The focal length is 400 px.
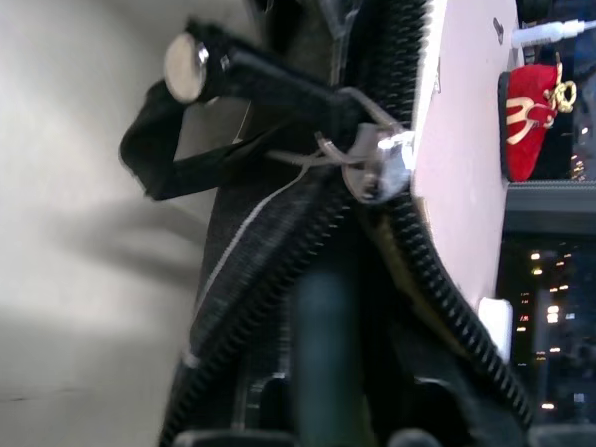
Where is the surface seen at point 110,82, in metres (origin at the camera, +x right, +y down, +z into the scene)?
(-0.058, -0.043, 0.119)

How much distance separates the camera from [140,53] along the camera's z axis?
0.127m

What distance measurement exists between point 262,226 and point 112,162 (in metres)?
0.074

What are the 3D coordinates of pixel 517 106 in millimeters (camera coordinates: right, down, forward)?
(322, -172, 580)

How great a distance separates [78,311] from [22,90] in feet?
0.202

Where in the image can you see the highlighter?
(323,346)

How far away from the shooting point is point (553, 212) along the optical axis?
91.0cm

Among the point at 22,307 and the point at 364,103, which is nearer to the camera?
the point at 364,103

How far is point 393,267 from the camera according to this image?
6.3 cm

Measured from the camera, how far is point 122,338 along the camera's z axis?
0.122 m

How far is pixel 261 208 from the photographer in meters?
0.073

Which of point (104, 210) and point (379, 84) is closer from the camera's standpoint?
point (379, 84)

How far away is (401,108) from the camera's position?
62 mm

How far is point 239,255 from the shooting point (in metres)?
0.069

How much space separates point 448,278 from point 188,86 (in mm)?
52

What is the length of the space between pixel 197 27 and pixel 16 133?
0.224ft

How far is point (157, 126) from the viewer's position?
88mm
